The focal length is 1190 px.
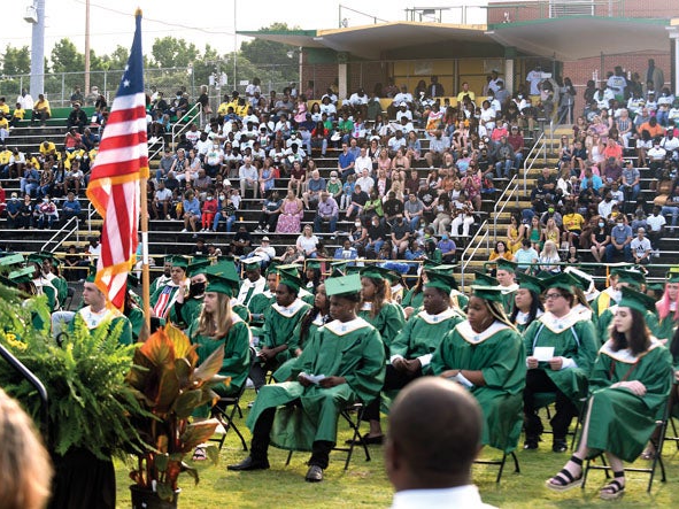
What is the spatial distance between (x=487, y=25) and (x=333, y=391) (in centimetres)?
2523

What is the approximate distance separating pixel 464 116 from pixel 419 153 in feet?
6.24

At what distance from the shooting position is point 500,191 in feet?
89.8

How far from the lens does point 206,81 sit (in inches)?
2739

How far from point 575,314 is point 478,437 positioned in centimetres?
853

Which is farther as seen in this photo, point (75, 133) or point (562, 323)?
point (75, 133)

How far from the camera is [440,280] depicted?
12.0 metres

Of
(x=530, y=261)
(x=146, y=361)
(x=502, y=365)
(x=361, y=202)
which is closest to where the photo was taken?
(x=146, y=361)

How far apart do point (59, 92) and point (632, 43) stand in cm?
2073

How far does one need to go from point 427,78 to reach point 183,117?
759 centimetres

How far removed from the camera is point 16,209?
31895 mm

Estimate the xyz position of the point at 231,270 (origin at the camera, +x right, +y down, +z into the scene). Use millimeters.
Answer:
(-1063, 158, 11743)

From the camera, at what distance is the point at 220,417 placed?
12.0 metres

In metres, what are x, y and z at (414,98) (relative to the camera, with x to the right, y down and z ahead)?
(2.11, -4.42, 33.75)

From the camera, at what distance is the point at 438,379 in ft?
10.6

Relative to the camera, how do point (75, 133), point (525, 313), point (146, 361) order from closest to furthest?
point (146, 361) < point (525, 313) < point (75, 133)

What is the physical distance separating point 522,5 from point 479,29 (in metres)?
4.47

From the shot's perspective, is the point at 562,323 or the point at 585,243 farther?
the point at 585,243

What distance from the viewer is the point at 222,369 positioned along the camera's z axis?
1132 cm

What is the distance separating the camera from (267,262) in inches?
929

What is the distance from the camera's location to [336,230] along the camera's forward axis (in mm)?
27141

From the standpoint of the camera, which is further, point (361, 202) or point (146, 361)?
point (361, 202)

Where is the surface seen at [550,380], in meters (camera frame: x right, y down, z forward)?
(1.99, 1.19, 11.23)
